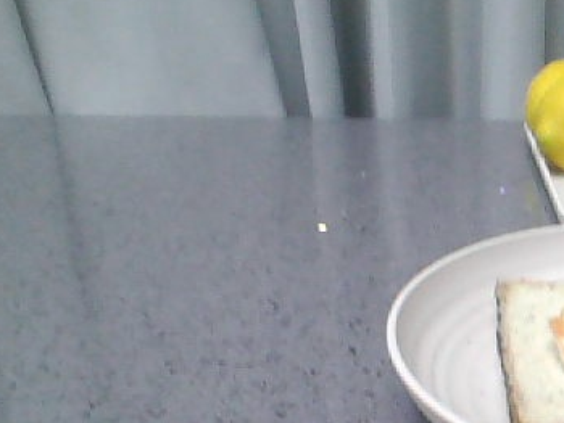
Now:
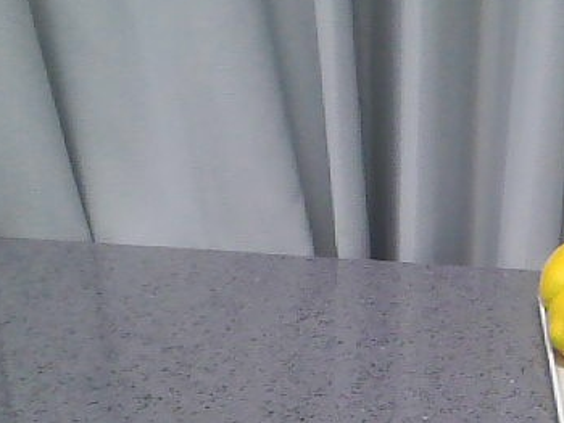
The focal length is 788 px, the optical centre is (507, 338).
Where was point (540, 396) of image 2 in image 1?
[533, 198]
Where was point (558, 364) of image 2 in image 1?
[551, 172]
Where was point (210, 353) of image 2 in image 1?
[179, 184]
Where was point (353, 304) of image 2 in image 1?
[330, 147]
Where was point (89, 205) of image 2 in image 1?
[47, 78]
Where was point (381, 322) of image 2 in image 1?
[360, 158]
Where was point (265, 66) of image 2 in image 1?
out of view
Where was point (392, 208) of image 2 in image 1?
[366, 66]
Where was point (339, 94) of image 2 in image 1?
out of view
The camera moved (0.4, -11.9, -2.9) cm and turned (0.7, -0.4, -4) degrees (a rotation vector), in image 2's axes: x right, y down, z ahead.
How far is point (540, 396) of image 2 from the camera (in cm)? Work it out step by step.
In image 1: (533, 198)
Lens distortion: small
Corrected for the turn = (533, 198) rotated by (-0.7, 0.4, 4) degrees = (548, 210)
Disparity in y = 210 - 396 = -186 px
Pixels from centre = 210 - 338 = -128 px
Depth = (focal length * move down - pixels from centre * move ahead) / disparity = (788 * (-11.9) - (-128) * (-2.9)) / (-186) = (-9377.2 - 371.2) / (-186) = -9748.4 / (-186) = 52.4 cm
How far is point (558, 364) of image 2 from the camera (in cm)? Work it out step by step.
In image 1: (551, 172)
Lens distortion: small
Corrected for the turn = (551, 172) rotated by (-0.7, 0.4, 4) degrees = (568, 186)
Disparity in y = 186 - 364 = -178 px
Pixels from centre = 186 - 338 = -152 px
Depth = (focal length * move down - pixels from centre * move ahead) / disparity = (788 * (-11.9) - (-152) * (-2.9)) / (-178) = (-9377.2 - 440.8) / (-178) = -9818 / (-178) = 55.2 cm
